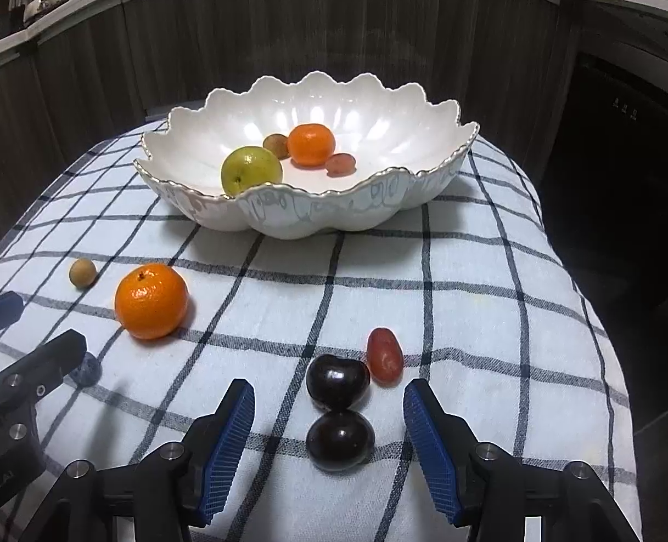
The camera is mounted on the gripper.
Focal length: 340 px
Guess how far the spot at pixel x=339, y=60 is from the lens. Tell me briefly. Close to 60.7 centimetres.
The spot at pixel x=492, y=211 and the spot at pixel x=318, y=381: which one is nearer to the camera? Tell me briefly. The spot at pixel x=318, y=381 is closer.
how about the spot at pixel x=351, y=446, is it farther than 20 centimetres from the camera no
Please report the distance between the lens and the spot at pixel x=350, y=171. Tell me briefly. The camera is 29.9 centimetres from the spot at pixel x=350, y=171.
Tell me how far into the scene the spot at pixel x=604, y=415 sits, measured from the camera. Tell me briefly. Its depth is about 12.9 centimetres.
